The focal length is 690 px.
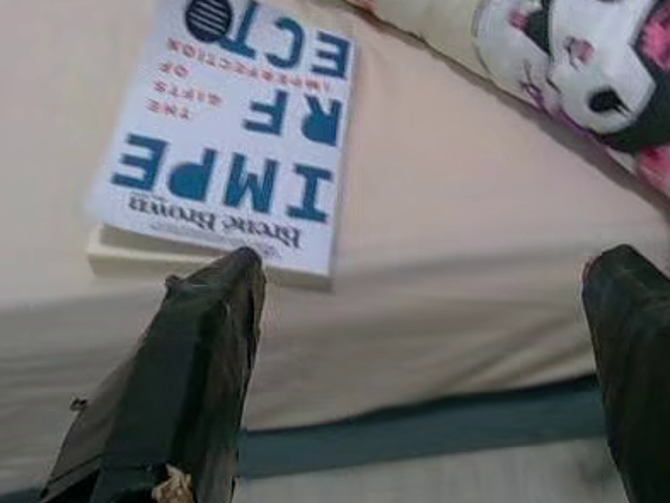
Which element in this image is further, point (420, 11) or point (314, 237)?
point (420, 11)

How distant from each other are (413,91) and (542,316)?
0.182 m

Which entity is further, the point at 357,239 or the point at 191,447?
the point at 357,239

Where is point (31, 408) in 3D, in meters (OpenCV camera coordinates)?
(-0.209, 0.107, 0.499)

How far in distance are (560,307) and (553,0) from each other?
0.661ft

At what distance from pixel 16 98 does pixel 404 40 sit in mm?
290

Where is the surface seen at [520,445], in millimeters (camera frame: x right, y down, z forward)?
(216, 222, 818)

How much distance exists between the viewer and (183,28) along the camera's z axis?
46.1cm

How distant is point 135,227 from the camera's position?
1.321ft

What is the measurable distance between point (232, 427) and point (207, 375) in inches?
0.69

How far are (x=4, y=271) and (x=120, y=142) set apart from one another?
107mm

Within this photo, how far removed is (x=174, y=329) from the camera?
8.0 cm

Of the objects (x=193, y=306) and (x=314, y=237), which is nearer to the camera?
(x=193, y=306)

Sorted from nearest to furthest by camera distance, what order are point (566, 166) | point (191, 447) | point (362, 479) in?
point (191, 447) < point (566, 166) < point (362, 479)

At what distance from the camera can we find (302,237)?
16.69 inches

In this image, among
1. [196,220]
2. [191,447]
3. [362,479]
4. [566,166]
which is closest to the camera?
[191,447]

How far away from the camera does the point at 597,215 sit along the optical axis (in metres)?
0.448

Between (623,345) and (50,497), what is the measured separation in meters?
0.070

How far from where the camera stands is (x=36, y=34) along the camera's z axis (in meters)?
0.539

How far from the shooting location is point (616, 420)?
0.095 m

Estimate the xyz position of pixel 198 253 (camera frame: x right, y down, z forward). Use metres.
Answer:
(-0.081, 0.000, 0.421)

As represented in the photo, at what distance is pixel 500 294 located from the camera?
45.7 cm

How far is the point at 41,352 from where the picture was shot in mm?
451
